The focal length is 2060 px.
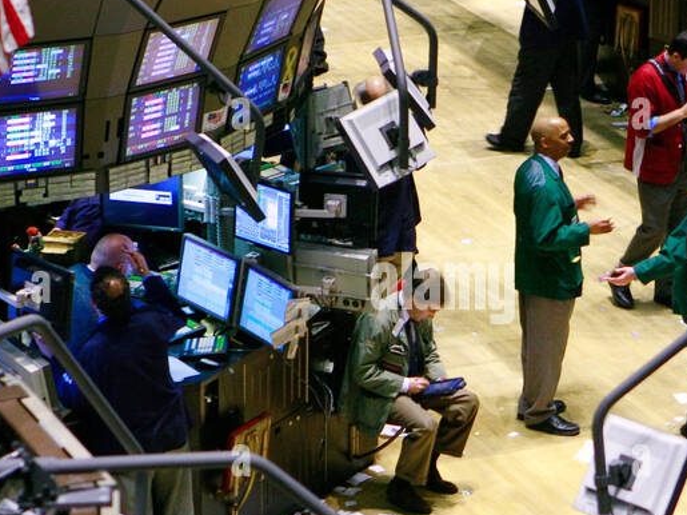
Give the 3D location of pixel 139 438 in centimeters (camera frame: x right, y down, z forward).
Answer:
(-107, 95, 1083)

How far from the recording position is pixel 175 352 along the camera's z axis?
11.8m

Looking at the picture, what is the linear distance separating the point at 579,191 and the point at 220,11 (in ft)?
18.2

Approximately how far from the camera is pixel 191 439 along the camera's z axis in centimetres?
1150

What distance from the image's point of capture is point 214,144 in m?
10.4

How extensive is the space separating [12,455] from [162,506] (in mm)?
4711

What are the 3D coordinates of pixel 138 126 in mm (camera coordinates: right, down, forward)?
(-1195, -763, 12142)

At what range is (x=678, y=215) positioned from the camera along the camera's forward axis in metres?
15.1

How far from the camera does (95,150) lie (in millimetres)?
11958

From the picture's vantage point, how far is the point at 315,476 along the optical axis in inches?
495

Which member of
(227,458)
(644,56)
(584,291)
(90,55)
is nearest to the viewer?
(227,458)

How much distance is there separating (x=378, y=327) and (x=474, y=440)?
1.59 meters

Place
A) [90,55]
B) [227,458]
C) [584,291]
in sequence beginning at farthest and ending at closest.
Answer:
[584,291] → [90,55] → [227,458]

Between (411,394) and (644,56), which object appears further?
(644,56)

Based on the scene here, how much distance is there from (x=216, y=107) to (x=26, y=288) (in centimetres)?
178

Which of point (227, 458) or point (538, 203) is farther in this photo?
point (538, 203)

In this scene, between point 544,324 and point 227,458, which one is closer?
point 227,458

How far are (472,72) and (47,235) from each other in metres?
8.06

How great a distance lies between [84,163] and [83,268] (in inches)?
26.3

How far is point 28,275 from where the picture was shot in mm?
11944

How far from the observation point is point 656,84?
48.0 feet

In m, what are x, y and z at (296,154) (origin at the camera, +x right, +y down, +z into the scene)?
(-0.29, -0.65, 13.17)

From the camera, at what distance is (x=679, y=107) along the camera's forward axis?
48.6 feet
